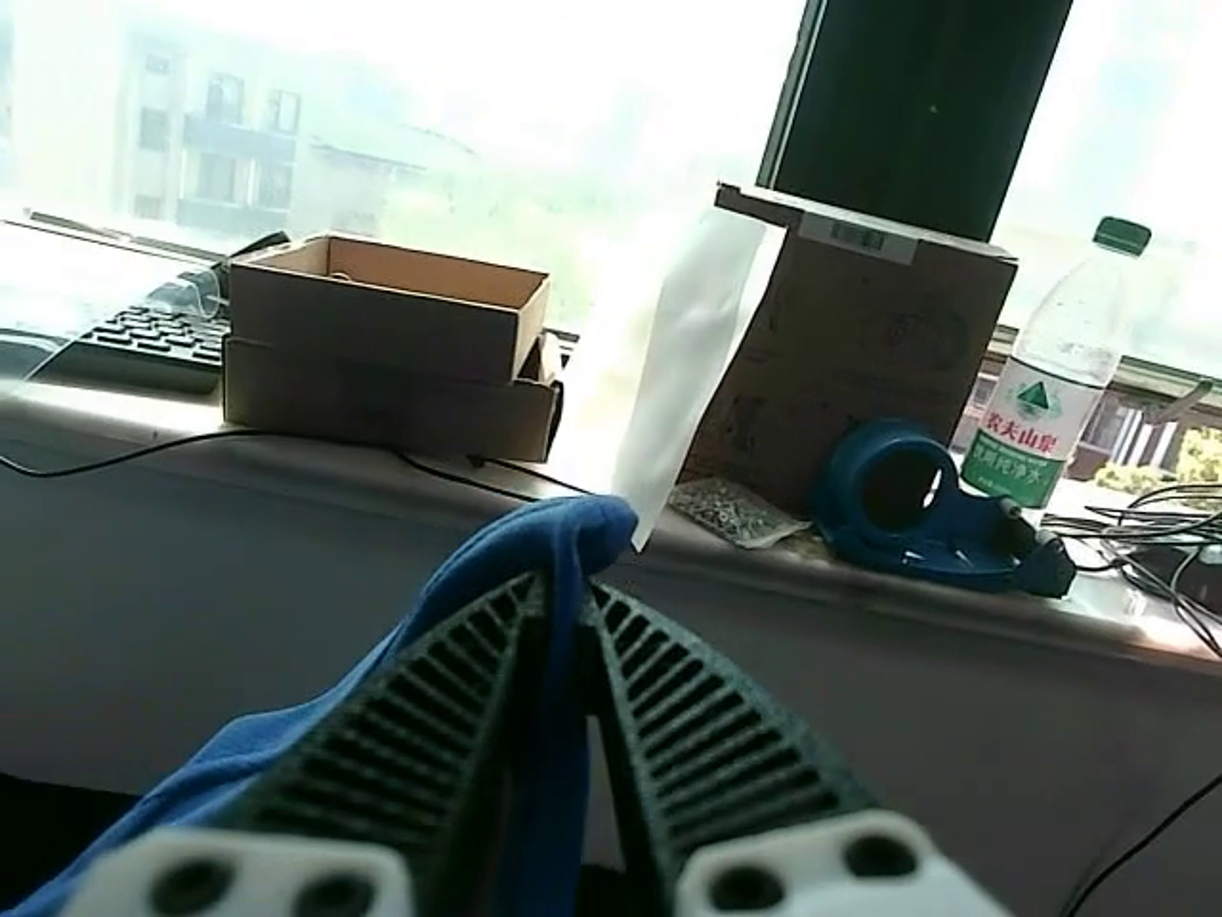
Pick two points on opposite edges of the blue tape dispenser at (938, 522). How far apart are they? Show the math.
True span ≈ 17.8 cm
Endpoints: (826, 466), (1068, 587)
Span in pixels = √((1068 − 826)² + (587 − 466)²) = 271 px
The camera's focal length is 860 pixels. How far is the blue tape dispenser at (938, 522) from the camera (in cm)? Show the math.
Depth = focal length × true span / span in pixels = 860 × 17.8 / 271 = 56.5 cm
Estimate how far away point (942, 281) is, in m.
0.603
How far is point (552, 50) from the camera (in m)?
0.848
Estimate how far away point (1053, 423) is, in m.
0.653
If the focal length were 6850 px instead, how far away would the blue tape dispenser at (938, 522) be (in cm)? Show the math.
Depth = focal length × true span / span in pixels = 6850 × 17.8 / 271 = 449.9 cm
